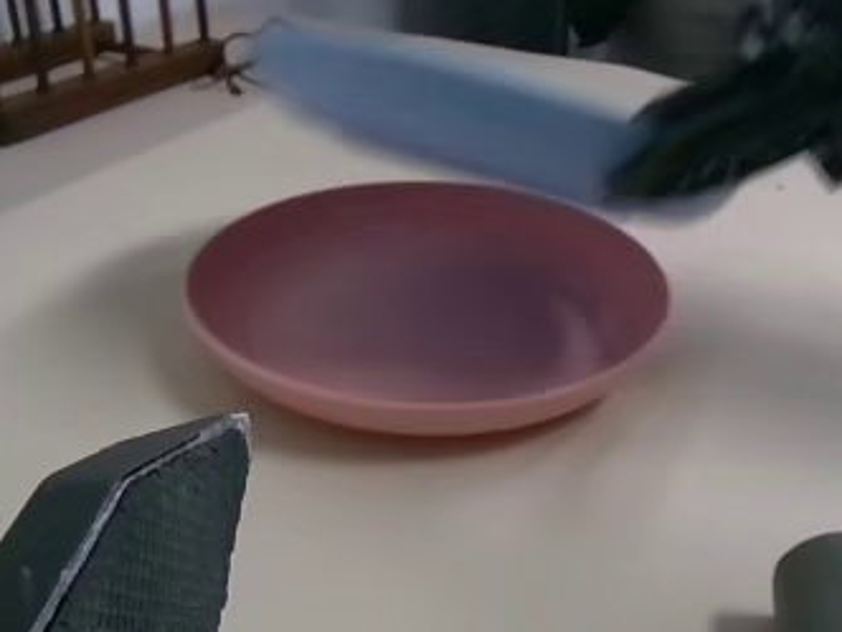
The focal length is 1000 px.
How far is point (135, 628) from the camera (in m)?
0.07
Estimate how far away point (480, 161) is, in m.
0.35
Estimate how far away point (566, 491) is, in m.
0.32
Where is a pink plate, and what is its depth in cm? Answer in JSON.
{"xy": [564, 305], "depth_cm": 42.0}
